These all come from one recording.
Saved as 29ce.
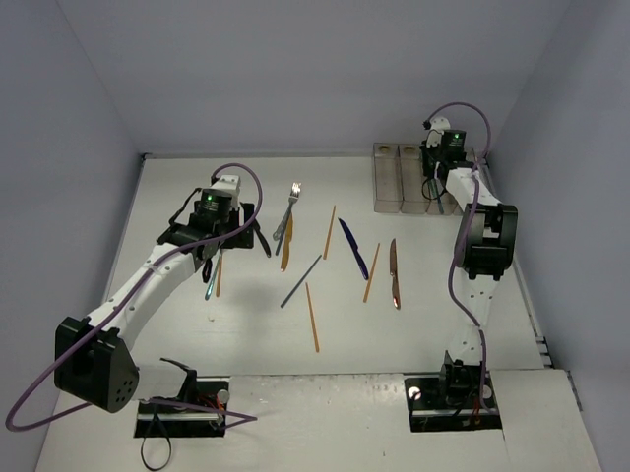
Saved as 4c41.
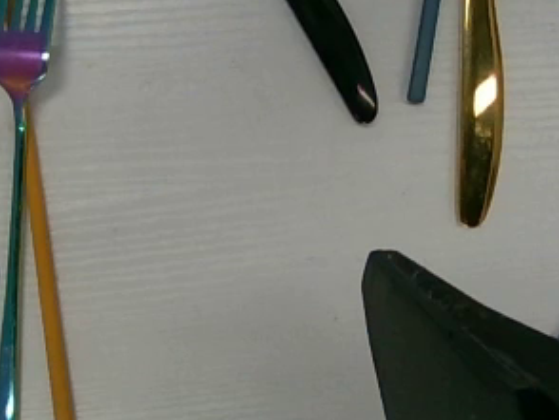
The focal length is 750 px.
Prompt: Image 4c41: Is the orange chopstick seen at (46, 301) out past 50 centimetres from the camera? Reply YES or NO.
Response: NO

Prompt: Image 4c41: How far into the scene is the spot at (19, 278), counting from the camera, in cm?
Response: 29.0 centimetres

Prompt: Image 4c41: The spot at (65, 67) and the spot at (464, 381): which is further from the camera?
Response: the spot at (65, 67)

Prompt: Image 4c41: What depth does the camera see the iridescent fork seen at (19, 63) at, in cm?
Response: 26.9 centimetres

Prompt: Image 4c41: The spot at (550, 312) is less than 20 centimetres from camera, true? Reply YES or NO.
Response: NO

